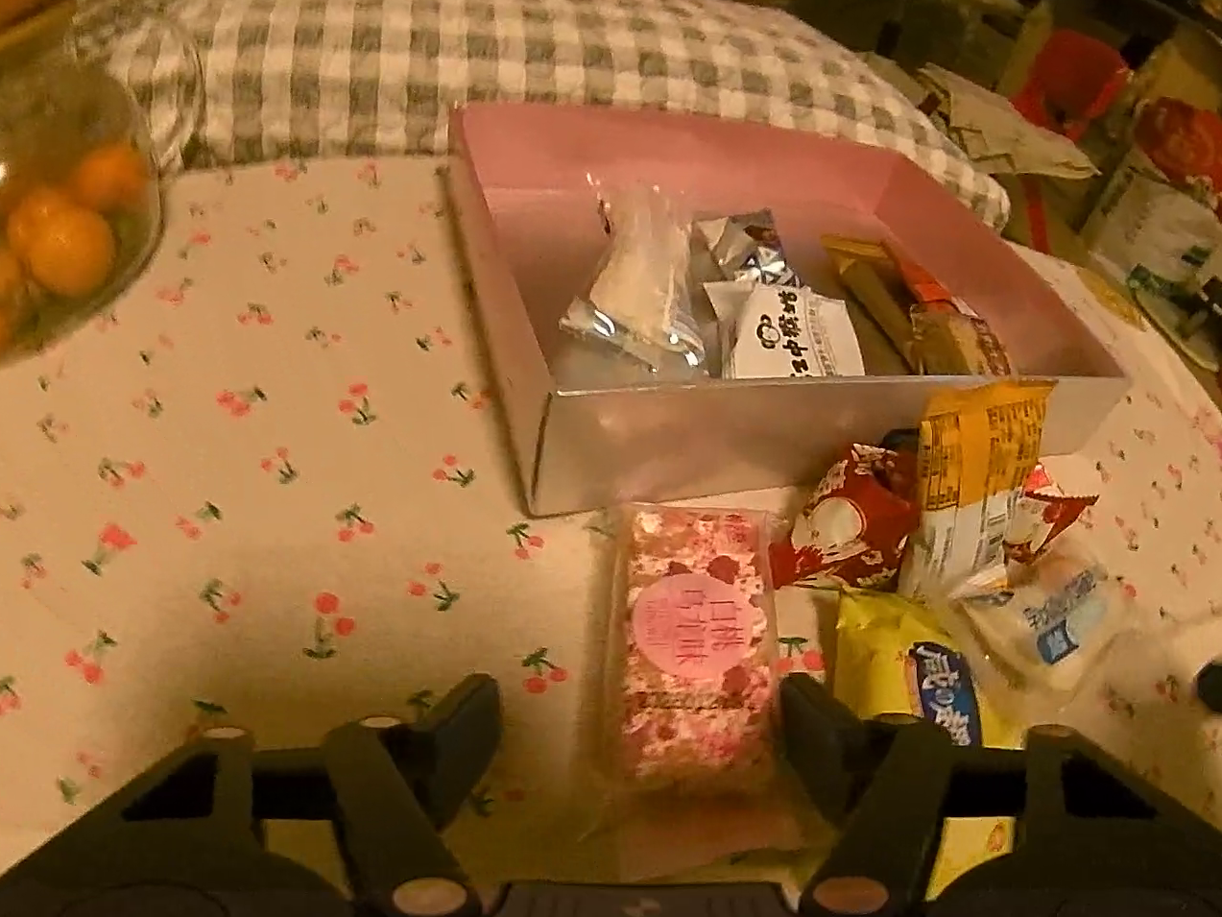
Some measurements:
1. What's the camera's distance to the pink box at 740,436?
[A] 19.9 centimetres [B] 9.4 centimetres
[A] 19.9 centimetres
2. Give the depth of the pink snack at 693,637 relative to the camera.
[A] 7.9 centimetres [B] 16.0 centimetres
[B] 16.0 centimetres
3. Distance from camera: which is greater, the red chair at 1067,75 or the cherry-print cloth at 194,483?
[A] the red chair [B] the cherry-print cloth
[A] the red chair
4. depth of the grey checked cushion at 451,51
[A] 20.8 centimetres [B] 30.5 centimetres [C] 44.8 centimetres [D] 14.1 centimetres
[B] 30.5 centimetres
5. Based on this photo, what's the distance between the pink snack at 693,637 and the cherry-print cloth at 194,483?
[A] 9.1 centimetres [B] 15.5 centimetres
[B] 15.5 centimetres
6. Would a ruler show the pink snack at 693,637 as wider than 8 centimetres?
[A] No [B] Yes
[A] No
